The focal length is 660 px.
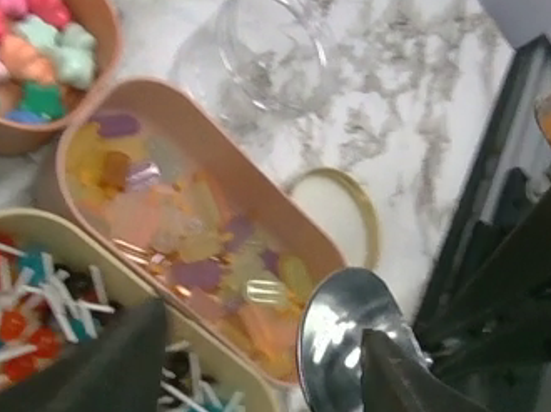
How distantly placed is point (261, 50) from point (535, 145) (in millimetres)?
366

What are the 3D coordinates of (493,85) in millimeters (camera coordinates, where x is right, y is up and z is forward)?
(222, 122, 675)

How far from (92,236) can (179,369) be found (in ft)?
0.282

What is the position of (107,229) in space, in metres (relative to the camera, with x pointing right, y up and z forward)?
(-0.086, -0.012, 0.337)

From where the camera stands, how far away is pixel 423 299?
19.97 inches

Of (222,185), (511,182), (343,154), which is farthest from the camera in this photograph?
(511,182)

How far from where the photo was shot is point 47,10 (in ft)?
1.142

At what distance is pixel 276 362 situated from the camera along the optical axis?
0.374 meters

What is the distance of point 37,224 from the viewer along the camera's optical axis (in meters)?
0.294

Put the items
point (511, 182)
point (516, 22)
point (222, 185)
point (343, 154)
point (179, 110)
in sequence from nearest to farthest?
1. point (179, 110)
2. point (222, 185)
3. point (343, 154)
4. point (511, 182)
5. point (516, 22)

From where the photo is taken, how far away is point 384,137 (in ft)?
1.756

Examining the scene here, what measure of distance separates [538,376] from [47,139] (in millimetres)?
467

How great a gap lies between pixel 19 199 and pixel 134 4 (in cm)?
15.3

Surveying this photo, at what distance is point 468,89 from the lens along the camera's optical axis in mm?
642

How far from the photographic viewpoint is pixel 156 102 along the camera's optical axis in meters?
0.366

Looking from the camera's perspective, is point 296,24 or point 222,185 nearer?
point 222,185

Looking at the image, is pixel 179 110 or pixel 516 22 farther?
pixel 516 22

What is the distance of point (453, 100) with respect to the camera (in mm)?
618

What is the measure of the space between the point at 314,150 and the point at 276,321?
5.71 inches

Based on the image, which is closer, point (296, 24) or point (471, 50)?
point (296, 24)

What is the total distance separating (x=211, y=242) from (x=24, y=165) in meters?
0.108

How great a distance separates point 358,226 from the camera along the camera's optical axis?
0.482m

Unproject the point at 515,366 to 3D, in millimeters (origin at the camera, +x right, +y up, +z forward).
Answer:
(80, -53, 213)
